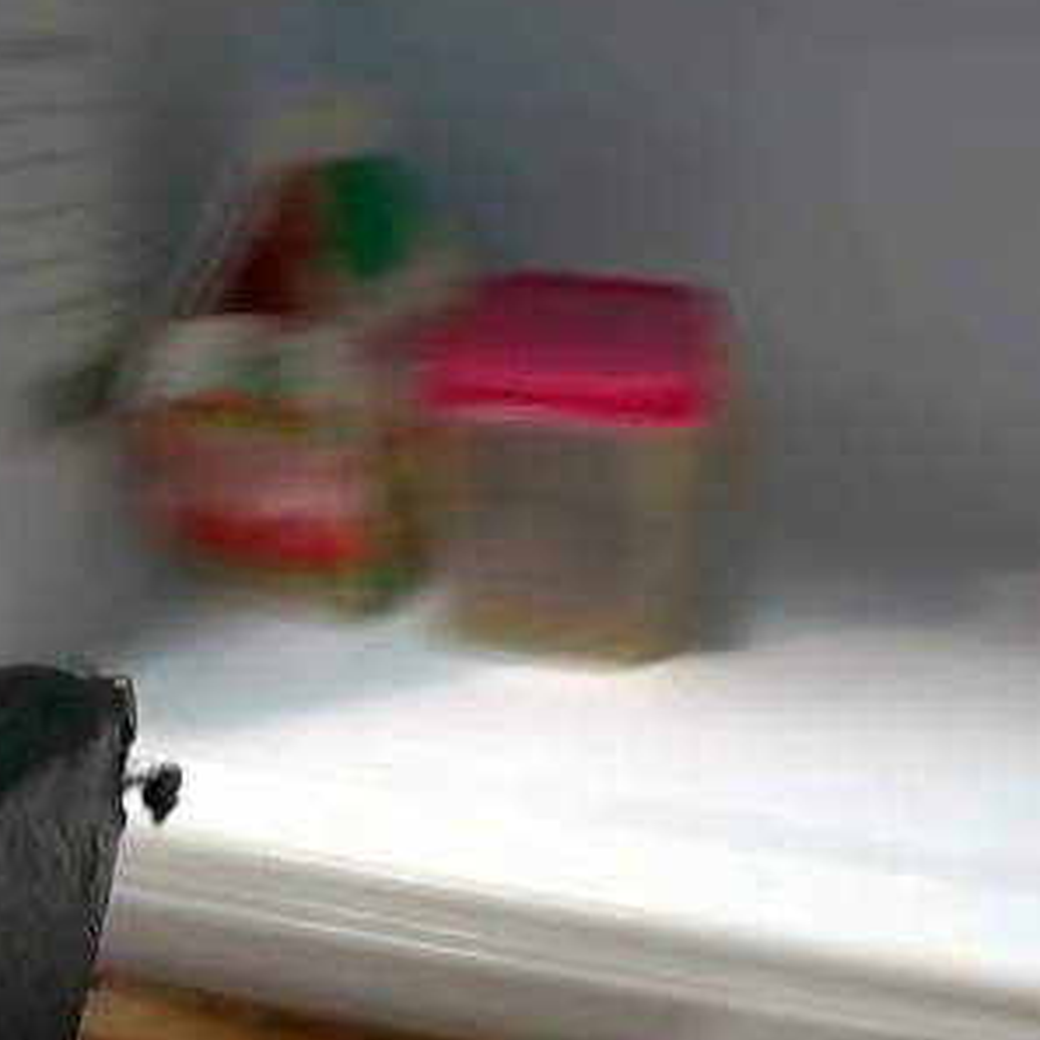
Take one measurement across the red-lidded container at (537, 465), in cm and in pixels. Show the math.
True size ≈ 6.1 cm
Opposite edges: (435, 465), (723, 465)
Size in the image = 723 - 435 = 288 px
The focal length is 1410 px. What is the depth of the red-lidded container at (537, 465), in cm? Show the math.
Distance = focal length * true size / size in the image = 1410 * 6.1 / 288 = 29.9 cm
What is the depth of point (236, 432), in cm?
29.6
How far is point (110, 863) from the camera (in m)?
0.099
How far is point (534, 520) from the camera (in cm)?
30.0
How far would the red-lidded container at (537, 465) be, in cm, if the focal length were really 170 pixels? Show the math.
Distance = focal length * true size / size in the image = 170 * 6.1 / 288 = 3.6 cm
